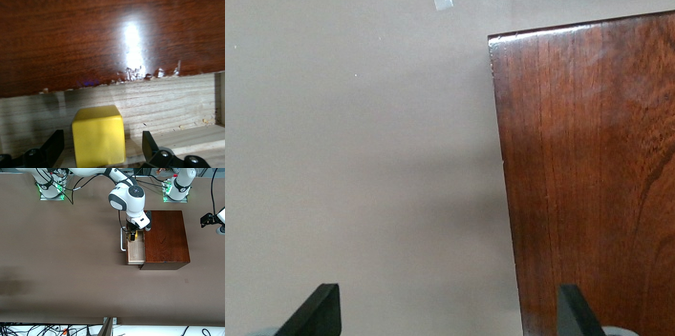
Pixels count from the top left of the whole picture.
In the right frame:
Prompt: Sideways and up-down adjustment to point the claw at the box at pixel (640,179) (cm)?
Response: 16.2 centimeters to the right / 2.4 centimeters up

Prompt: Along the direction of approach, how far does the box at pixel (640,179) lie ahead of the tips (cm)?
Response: approximately 17.2 centimeters

